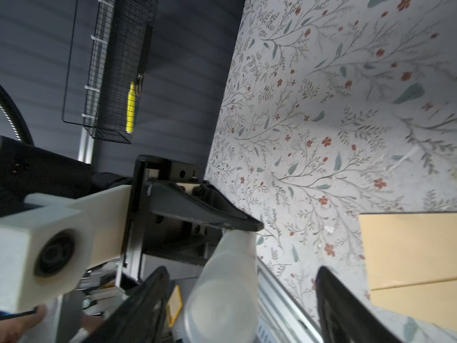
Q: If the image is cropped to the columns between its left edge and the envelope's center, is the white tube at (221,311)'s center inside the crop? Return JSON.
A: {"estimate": "yes"}
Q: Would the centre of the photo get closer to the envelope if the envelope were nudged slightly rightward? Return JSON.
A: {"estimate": "no"}
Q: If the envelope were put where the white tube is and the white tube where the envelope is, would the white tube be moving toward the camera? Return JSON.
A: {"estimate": "no"}
